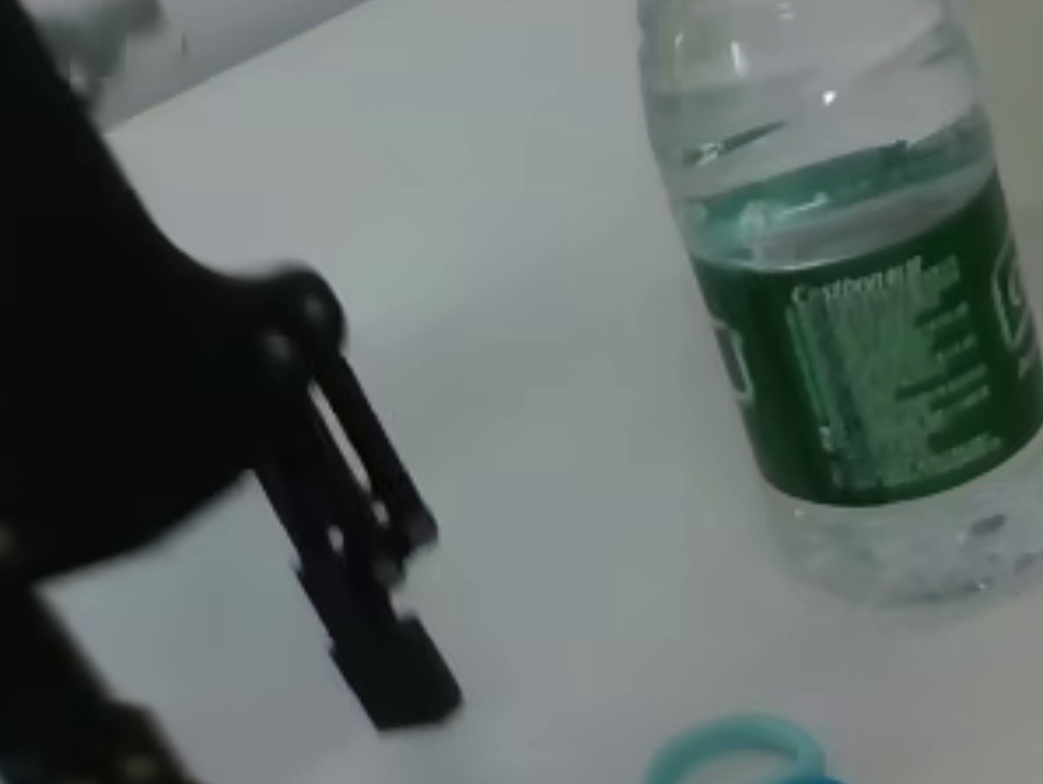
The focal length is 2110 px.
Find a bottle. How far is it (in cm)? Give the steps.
Location: (813, 85)
Endpoints: (668, 181), (981, 106)
Size in pixels = √((981 − 668)² + (181 − 106)²) = 322 px
Real size ≈ 5.7 cm
Depth = focal length × real size / size in pixels = 2110 × 5.7 / 322 = 37.4 cm
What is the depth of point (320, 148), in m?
0.78
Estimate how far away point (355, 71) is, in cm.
84.2
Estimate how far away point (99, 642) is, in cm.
52.8
